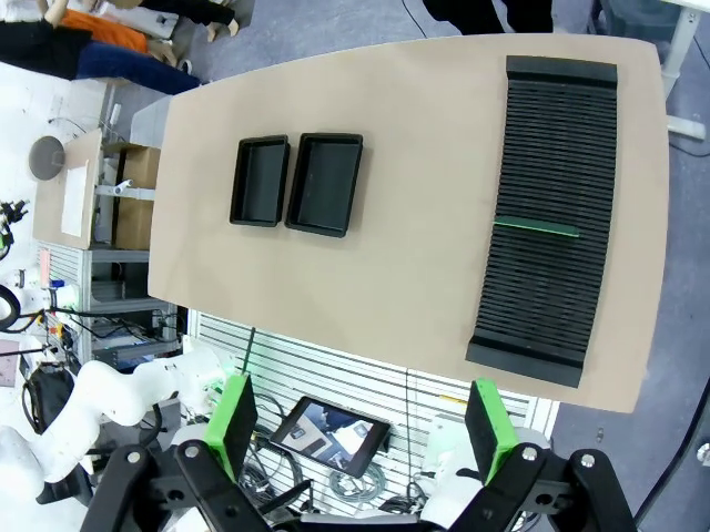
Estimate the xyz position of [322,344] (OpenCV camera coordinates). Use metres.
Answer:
(-0.063, 0.130, 0.765)

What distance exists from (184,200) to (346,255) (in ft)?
1.71

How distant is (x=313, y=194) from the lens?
0.76 m

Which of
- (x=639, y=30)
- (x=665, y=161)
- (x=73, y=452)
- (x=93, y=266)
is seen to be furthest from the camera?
(x=93, y=266)

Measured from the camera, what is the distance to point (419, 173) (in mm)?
659

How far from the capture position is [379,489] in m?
0.85

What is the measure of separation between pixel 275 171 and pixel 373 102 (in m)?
0.25

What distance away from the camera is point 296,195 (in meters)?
0.76

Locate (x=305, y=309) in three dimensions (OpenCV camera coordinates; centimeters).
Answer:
(-9.7, 6.4, 78.3)

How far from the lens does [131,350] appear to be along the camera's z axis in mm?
1963

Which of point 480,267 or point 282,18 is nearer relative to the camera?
point 480,267

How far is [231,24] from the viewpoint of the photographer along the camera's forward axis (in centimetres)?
204.3

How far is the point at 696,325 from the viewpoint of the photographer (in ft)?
3.43

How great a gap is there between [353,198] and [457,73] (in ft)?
0.98

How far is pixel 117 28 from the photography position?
73.37 inches

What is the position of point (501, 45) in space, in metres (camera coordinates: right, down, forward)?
(0.253, -0.398, 0.571)

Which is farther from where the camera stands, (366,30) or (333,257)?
(366,30)

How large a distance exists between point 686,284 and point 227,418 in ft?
5.10

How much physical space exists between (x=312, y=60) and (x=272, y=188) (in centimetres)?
29.5

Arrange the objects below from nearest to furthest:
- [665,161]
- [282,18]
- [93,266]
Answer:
[665,161] < [282,18] < [93,266]

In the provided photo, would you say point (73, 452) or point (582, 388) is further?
point (73, 452)

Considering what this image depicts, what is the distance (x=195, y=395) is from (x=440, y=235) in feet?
2.67

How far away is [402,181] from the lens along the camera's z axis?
675 mm
